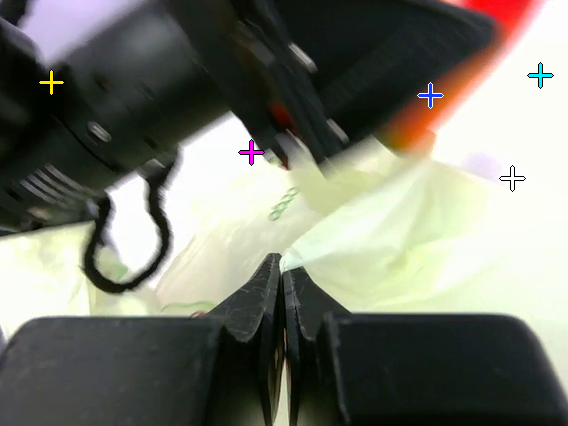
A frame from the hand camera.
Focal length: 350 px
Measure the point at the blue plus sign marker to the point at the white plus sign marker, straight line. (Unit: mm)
193
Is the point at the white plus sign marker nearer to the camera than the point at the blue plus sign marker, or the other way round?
point at the blue plus sign marker
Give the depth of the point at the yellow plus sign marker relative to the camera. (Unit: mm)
129
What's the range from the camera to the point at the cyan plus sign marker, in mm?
289
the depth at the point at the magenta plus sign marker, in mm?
393
